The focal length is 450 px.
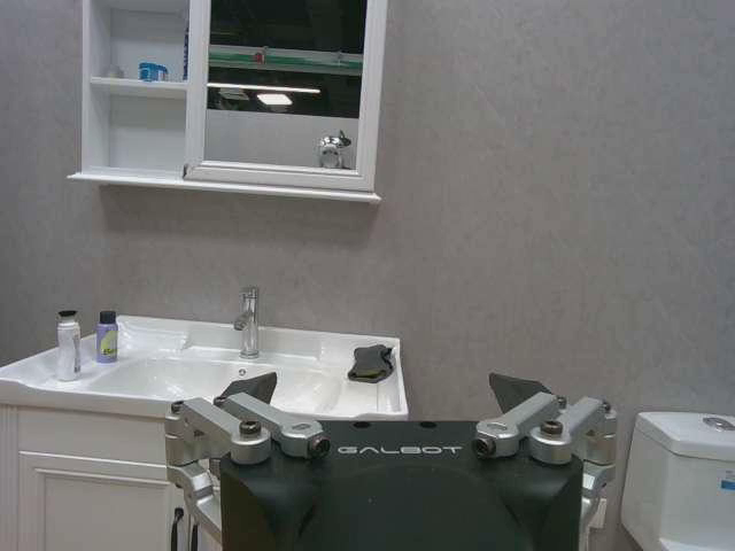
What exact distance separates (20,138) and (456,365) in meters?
1.37

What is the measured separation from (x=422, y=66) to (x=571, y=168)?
0.47 m

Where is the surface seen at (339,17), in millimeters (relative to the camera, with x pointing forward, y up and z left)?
(1070, 627, 50)

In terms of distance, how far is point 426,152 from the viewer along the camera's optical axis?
117.9cm

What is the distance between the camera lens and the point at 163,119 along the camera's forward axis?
3.964 feet

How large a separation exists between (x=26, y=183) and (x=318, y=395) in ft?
3.35

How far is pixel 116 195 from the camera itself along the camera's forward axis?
1.24 metres

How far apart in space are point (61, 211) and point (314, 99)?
2.589 feet

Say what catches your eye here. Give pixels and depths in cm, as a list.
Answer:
- towel [371,362]: 110.0 cm

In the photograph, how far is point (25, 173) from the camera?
1.26 metres

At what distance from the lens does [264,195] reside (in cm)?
121.7

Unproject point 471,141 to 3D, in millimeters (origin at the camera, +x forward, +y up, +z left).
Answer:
(1167, 357, -290)

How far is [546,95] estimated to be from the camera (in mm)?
1140

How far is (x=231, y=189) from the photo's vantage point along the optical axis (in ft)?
3.63

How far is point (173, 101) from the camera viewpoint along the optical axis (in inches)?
47.23
